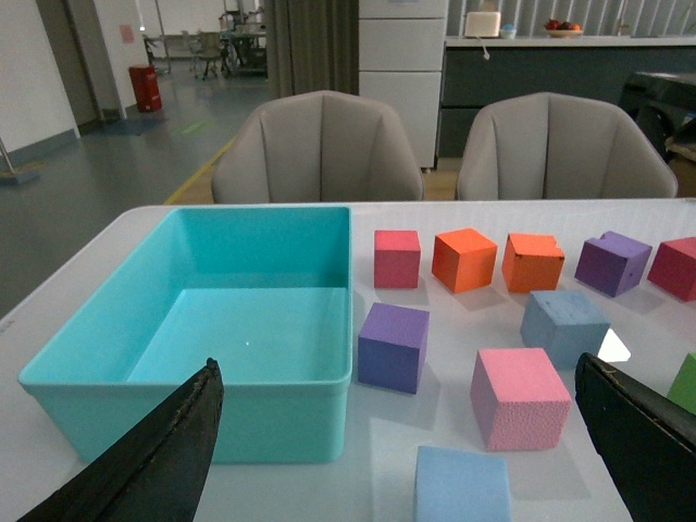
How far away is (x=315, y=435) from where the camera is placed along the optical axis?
0.33 m

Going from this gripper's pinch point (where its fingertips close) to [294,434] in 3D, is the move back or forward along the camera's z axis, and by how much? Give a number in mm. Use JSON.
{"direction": "forward", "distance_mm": 226}

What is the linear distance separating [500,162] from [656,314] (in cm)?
57.0

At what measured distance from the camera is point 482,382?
1.225ft

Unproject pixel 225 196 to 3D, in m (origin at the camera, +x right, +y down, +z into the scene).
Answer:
(-0.268, -0.156, 0.952)

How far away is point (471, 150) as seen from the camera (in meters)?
0.99

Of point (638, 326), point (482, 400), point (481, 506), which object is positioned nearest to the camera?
point (481, 506)

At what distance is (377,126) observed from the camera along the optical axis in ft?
3.23

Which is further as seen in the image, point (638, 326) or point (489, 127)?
point (489, 127)

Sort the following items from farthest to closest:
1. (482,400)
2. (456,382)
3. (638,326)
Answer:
1. (638,326)
2. (456,382)
3. (482,400)

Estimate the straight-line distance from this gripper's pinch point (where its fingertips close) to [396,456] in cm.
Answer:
29.6

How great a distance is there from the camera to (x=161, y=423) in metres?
0.08

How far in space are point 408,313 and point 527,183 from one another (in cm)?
74.4

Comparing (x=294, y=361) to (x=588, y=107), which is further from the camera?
(x=588, y=107)

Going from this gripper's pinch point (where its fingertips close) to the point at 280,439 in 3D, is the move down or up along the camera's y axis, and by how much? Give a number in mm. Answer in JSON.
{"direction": "down", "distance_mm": 111}

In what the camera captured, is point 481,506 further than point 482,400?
No

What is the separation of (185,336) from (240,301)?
0.282 ft

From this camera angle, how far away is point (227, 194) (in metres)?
0.95

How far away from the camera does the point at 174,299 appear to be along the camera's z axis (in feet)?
1.82

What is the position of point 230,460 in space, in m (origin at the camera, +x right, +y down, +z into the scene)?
(-0.095, 0.156, 0.349)

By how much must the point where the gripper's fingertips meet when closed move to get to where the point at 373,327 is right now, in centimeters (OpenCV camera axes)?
(1.6, 3.6, 30.9)

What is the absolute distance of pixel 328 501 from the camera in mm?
329

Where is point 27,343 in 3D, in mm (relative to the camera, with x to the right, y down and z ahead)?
(-369, 87, 495)

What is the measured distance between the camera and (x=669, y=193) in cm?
91.6

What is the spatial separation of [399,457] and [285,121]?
0.83m

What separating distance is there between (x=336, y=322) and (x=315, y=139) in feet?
2.02

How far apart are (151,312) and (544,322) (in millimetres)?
429
